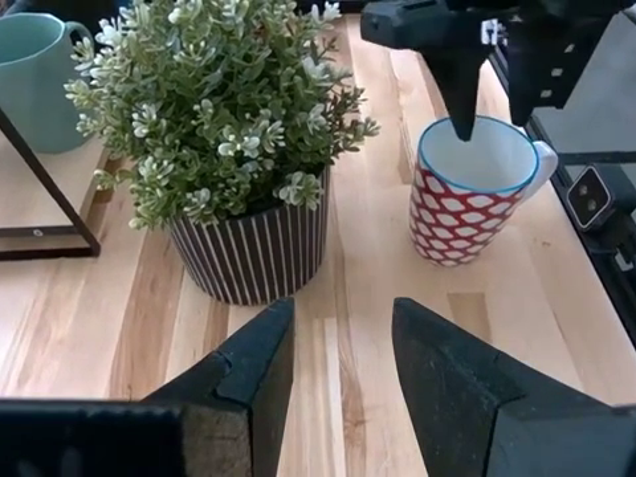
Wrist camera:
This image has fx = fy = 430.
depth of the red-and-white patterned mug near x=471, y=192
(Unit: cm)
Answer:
29.1 cm
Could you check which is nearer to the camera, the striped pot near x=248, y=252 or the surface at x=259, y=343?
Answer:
The surface at x=259, y=343
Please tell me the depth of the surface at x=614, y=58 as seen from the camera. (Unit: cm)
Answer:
224.0 cm
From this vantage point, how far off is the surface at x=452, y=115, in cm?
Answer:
30.7 cm
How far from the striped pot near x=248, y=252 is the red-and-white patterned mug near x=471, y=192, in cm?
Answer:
15.6 cm
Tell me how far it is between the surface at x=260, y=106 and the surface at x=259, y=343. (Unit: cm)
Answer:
17.2 cm
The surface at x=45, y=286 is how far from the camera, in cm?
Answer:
37.2 cm
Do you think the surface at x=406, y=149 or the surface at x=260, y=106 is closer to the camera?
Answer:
The surface at x=260, y=106
